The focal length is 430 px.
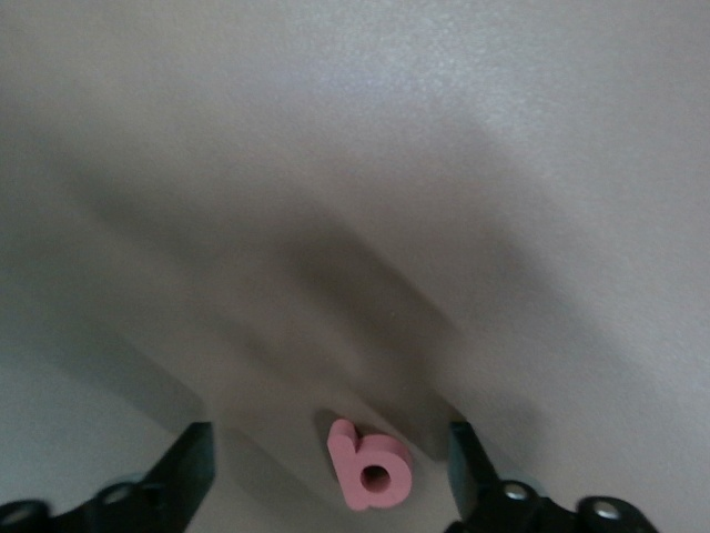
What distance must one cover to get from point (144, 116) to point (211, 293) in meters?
0.056

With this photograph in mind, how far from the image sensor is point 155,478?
11.6 centimetres

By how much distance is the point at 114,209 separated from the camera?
0.132m

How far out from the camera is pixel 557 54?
0.110 meters

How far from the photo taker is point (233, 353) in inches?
5.63

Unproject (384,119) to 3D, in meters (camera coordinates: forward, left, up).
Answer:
(0.118, -0.007, 0.042)

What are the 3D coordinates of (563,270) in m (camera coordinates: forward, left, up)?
(0.126, -0.060, 0.000)

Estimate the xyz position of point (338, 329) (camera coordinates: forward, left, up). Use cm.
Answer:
(13.7, 0.6, -1.8)

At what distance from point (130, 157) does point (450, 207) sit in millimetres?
95

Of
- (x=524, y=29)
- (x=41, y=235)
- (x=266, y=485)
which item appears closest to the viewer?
(x=524, y=29)

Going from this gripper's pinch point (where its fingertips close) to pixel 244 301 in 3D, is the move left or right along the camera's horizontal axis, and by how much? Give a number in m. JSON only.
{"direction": "left", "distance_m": 0.026}

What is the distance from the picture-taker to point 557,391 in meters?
0.137

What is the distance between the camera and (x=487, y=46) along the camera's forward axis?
111 millimetres

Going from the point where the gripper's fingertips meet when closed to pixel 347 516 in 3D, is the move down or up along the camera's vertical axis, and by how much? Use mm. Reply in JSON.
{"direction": "down", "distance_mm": 29}

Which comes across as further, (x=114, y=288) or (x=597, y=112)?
(x=114, y=288)

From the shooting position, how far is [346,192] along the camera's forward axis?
0.125 meters

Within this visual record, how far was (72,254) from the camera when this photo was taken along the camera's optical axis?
0.451 feet

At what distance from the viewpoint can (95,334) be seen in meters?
0.145

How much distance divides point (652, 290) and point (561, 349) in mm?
31

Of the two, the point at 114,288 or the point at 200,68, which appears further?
the point at 114,288

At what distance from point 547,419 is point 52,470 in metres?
0.184

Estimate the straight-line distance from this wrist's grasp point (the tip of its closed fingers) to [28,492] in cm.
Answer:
12.2

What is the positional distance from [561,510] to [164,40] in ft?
0.528

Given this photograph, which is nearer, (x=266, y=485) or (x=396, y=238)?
(x=396, y=238)

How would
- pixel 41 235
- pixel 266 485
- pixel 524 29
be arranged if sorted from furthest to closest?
pixel 266 485
pixel 41 235
pixel 524 29

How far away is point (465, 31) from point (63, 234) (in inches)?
5.27

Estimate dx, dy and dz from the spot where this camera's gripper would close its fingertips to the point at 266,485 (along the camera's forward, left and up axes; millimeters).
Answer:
(-6, 24, -17)
